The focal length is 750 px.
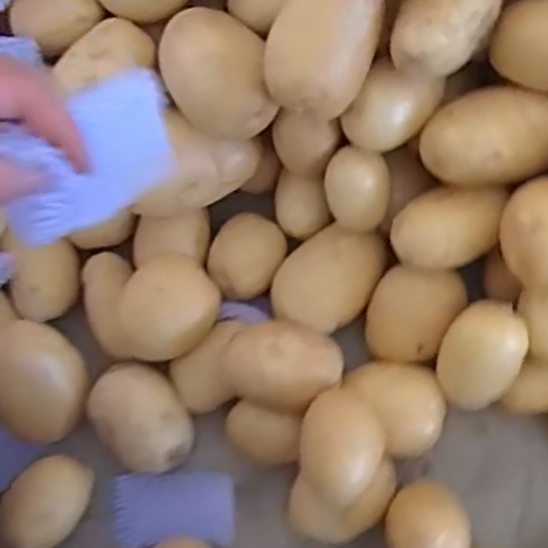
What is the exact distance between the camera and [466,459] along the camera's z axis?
662mm

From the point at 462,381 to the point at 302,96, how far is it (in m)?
0.26

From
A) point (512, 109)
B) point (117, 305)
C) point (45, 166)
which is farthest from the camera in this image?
point (117, 305)

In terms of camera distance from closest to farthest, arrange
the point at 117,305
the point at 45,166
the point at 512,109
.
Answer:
the point at 45,166 < the point at 512,109 < the point at 117,305

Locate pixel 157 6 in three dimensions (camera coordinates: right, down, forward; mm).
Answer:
(-91, -213, 630)

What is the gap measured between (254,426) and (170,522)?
11.4 cm

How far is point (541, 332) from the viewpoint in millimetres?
589

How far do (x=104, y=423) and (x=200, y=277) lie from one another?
0.472 feet

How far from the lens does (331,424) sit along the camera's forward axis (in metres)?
0.57

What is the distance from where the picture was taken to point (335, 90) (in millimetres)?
526

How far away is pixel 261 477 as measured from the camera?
666mm

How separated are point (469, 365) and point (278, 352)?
154 millimetres

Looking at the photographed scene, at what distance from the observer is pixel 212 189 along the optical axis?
2.163ft

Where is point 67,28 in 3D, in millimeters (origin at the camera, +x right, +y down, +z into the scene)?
(-158, -189, 618)

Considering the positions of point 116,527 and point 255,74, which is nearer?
point 255,74

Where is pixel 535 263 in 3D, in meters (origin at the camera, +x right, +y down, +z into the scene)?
(0.195, -0.007, 0.544)

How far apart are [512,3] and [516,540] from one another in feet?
1.46

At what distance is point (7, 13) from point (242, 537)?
0.47 m

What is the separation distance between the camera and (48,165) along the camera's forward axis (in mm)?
370

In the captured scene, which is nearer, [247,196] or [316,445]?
[316,445]

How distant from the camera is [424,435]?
61.3 cm

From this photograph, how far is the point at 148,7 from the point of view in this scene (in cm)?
63.2
